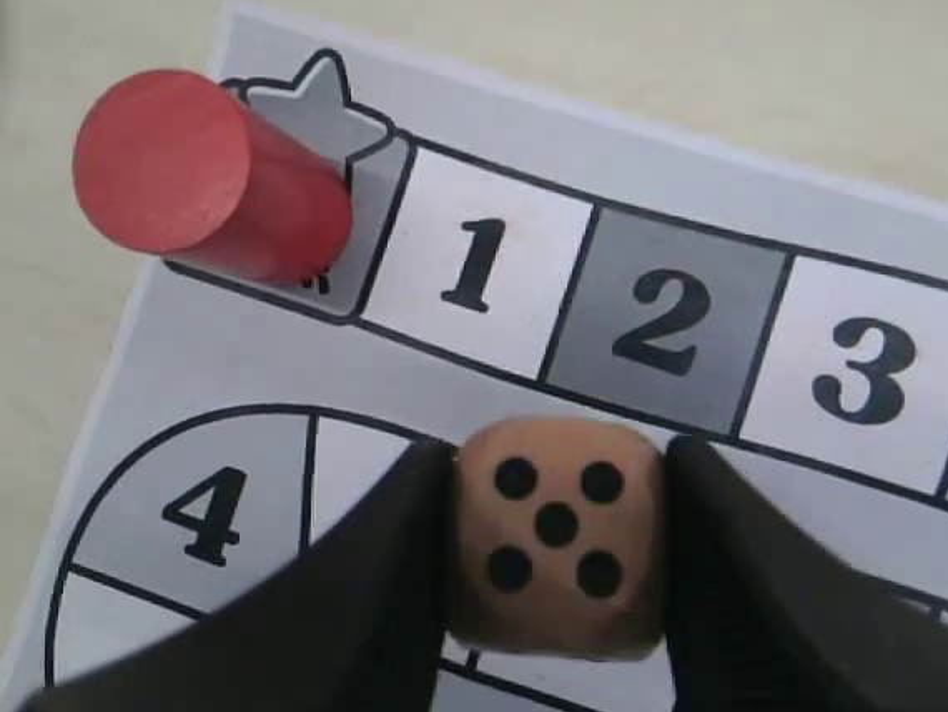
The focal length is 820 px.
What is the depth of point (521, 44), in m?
0.20
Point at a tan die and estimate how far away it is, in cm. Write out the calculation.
Pixel: (557, 528)
Endpoints: (552, 652), (565, 420)
Size in pixels = sqrt((565 - 552)**2 + (652 - 420)**2) = 232 px
True size ~ 3.0 cm
Depth = focal length * true size / size in pixels = 820 * 3.0 / 232 = 10.6 cm
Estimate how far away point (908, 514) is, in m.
0.18
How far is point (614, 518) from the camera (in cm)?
10.8
